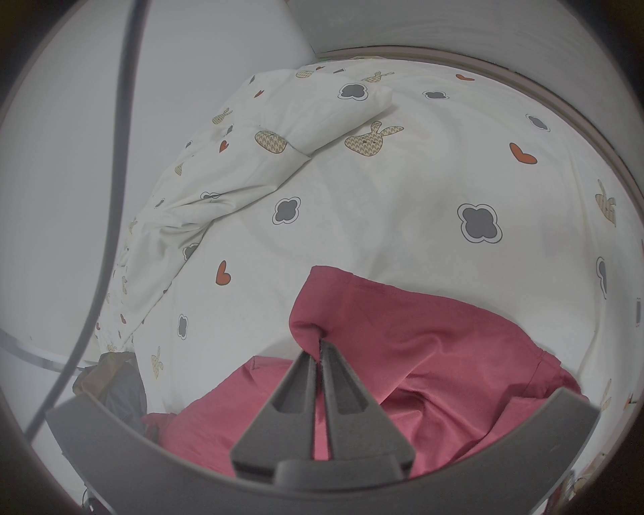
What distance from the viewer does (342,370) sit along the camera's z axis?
0.07 meters

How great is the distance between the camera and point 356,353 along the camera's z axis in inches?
4.64

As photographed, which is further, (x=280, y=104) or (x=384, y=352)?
(x=280, y=104)

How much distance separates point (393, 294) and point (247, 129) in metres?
0.33

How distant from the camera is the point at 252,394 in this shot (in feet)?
0.49

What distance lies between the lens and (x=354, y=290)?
138mm

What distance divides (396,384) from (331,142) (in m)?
0.31

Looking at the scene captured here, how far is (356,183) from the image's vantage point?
0.20 meters

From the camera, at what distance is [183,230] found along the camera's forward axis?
0.910 ft

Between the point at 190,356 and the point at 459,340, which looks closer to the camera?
the point at 459,340

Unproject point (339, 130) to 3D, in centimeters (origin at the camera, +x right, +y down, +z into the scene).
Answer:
(2.7, -18.3, 21.6)

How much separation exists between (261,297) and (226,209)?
0.550ft

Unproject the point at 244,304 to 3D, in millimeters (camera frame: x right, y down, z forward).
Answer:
(-99, 61, 210)

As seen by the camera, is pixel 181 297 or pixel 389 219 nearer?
pixel 389 219

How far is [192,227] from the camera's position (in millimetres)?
281

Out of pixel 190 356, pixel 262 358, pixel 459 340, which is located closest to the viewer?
pixel 459 340

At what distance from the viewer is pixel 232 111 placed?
0.45m

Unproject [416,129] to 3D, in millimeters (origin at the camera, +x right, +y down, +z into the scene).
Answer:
(134, -181, 190)

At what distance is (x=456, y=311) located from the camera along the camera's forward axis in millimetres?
109

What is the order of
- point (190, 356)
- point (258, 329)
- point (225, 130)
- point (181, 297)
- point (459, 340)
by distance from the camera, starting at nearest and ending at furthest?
point (459, 340) → point (258, 329) → point (190, 356) → point (181, 297) → point (225, 130)

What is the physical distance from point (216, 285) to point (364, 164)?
10.94 inches

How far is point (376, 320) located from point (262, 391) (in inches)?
5.56

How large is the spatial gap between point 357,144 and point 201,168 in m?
0.28
